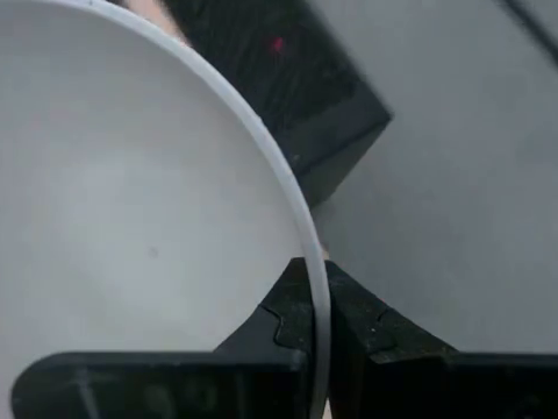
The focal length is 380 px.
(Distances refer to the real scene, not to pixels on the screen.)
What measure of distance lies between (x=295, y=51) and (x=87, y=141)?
557 millimetres

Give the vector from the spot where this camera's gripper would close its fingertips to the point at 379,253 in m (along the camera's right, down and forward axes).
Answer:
(0.272, 0.103, 0.958)

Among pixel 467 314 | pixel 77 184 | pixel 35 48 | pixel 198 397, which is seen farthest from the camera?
pixel 467 314

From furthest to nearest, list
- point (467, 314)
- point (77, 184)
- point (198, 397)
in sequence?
point (467, 314) → point (77, 184) → point (198, 397)

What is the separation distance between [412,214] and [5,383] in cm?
108.2

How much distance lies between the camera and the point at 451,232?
1102 millimetres

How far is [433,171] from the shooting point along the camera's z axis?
3.737 ft

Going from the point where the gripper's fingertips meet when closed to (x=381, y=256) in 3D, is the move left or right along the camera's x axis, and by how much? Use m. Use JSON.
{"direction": "right", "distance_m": 0.278}

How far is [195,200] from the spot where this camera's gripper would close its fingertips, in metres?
0.05

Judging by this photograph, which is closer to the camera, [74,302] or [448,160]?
[74,302]

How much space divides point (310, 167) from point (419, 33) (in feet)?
3.05

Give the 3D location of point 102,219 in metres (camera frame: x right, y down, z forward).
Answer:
(-0.068, 0.004, 0.145)

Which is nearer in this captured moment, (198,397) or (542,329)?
(198,397)

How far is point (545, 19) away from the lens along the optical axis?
1324 millimetres

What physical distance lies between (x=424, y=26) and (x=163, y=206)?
1.37 meters

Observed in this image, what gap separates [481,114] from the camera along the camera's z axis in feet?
3.95

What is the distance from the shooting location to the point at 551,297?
1.09 metres

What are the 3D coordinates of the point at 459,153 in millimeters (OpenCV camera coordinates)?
(551, -172, 1164)

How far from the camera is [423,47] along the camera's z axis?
1.24 m

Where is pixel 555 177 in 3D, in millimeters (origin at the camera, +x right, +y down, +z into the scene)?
(857, -99, 1184)

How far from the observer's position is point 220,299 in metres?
0.13

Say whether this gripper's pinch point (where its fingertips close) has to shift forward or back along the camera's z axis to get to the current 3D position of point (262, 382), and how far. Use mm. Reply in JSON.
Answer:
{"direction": "back", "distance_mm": 74}

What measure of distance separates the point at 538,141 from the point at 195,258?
138.7 cm

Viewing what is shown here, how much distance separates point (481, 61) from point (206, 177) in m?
1.40

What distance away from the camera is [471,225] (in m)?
1.11

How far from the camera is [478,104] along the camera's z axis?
1.21 meters

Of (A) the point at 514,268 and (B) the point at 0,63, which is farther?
(A) the point at 514,268
